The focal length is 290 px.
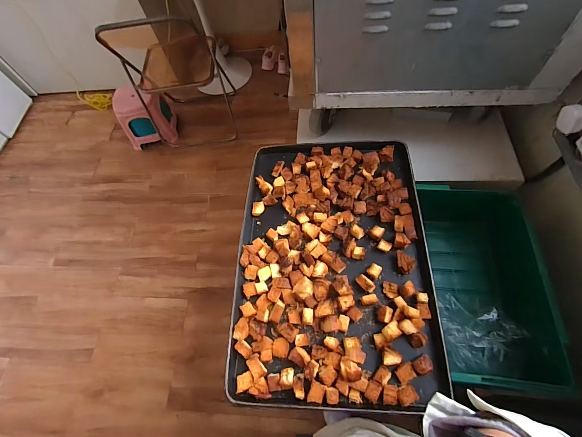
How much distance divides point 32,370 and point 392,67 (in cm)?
182.8

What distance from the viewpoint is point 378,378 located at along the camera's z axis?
516 millimetres

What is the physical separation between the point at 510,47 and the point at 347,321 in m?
0.611

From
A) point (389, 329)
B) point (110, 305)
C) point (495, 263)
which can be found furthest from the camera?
point (110, 305)

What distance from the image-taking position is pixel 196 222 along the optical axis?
5.236ft

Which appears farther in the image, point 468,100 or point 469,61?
point 468,100

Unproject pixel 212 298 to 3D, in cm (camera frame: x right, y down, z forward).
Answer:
(-38.0, 38.7, 140.8)

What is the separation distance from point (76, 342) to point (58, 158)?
1.269 m

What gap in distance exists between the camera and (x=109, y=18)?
167.7 centimetres

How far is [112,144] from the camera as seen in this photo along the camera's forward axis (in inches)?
75.88

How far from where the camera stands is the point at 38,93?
6.981ft

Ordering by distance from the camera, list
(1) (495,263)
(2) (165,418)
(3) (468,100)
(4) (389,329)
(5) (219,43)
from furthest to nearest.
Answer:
1. (5) (219,43)
2. (2) (165,418)
3. (1) (495,263)
4. (3) (468,100)
5. (4) (389,329)

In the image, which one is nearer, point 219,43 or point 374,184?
point 374,184

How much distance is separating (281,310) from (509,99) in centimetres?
68.5

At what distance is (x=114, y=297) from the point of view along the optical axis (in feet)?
4.642

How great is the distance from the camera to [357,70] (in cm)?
62.9

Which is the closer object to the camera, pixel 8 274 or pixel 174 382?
pixel 174 382

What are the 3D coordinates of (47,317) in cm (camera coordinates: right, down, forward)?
(-117.0, 47.6, 139.7)

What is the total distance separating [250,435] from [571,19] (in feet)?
4.898

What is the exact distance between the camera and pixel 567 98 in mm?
681

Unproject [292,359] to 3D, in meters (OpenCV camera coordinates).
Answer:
(0.003, 0.261, 0.541)

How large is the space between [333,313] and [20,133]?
8.400ft

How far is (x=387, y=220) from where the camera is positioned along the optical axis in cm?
66.2
